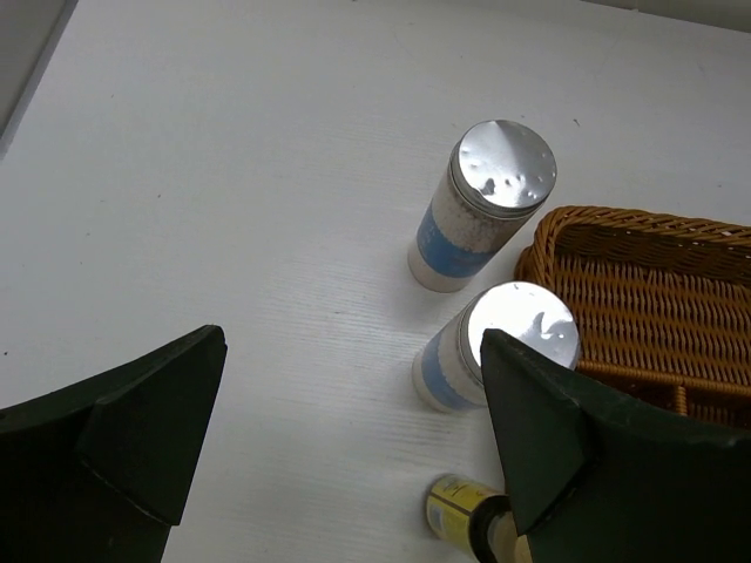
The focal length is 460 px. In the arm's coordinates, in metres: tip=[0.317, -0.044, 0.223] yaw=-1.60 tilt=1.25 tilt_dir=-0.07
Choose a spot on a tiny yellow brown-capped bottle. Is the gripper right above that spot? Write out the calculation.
Tiny yellow brown-capped bottle: at (467, 513)
Where the gripper would land: (326, 408)
Offset right in the picture ~ 0.074 m
Offset up in the picture ~ -0.064 m
Picture right, in the arm's axes = (cos(yaw), sin(yaw)) = (cos(-1.60), sin(-1.60)) = (-0.029, -1.000)
Picture up, in the arm's axes = (-sin(yaw), cos(yaw)) = (1.000, -0.029)
Move = offset right * picture right + offset up * picture up = 0.074 * (-0.029, -1.000) + (-0.064) * (1.000, -0.029) = (-0.066, -0.072) m
Target = tip + move = (0.317, -0.044) + (-0.066, -0.072) = (0.251, -0.116) m
Length of the move = sqrt((-0.066)**2 + (-0.072)**2) = 0.098 m
Lined up (within 0.02 m)? 0.098 >= 0.02, so no
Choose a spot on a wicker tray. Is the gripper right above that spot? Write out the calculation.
Wicker tray: at (655, 286)
Where the gripper would land: (326, 408)
Offset right in the picture ~ 0.279 m
Offset up in the picture ~ 0.103 m
Picture right, in the arm's axes = (cos(yaw), sin(yaw)) = (cos(-1.60), sin(-1.60)) = (-0.029, -1.000)
Picture up, in the arm's axes = (-sin(yaw), cos(yaw)) = (1.000, -0.029)
Move = offset right * picture right + offset up * picture up = 0.279 * (-0.029, -1.000) + 0.103 * (1.000, -0.029) = (0.095, -0.282) m
Target = tip + move = (0.317, -0.044) + (0.095, -0.282) = (0.412, -0.326) m
Length of the move = sqrt(0.095**2 + (-0.282)**2) = 0.298 m
Lined up (within 0.02 m)? 0.298 >= 0.02, so no
